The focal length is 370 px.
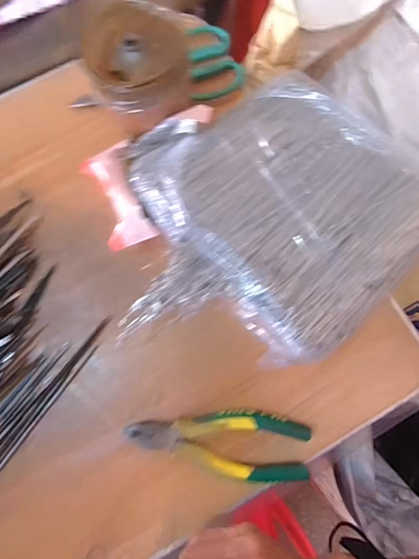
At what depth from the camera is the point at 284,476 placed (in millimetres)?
314

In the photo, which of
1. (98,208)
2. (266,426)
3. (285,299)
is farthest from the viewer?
(98,208)

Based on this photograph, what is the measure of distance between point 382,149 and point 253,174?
0.109 m

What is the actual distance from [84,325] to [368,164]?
0.955 ft

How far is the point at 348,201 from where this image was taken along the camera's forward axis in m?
0.297

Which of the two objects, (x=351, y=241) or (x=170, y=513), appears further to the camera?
(x=170, y=513)

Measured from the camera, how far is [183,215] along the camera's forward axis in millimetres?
295

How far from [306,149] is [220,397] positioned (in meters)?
0.230

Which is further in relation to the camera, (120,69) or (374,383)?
(374,383)

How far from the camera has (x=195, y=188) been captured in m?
0.299

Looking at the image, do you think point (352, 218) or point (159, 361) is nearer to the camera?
point (352, 218)

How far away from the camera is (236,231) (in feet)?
0.958

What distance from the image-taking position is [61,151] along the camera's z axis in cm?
38.8

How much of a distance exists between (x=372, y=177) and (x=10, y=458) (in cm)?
39.4

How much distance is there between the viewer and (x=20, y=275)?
13.95 inches

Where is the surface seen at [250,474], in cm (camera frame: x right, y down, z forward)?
(3.4, 15.9, 31.3)

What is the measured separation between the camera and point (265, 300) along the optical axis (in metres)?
0.282

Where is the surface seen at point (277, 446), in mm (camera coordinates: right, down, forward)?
(60, 148, 337)

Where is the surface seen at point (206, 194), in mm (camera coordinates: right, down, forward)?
(-2, -70, 299)

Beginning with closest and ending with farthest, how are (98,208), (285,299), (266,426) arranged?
1. (285,299)
2. (266,426)
3. (98,208)

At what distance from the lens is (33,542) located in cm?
32.7

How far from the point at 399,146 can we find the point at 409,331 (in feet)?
0.658

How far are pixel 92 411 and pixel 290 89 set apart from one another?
338 millimetres
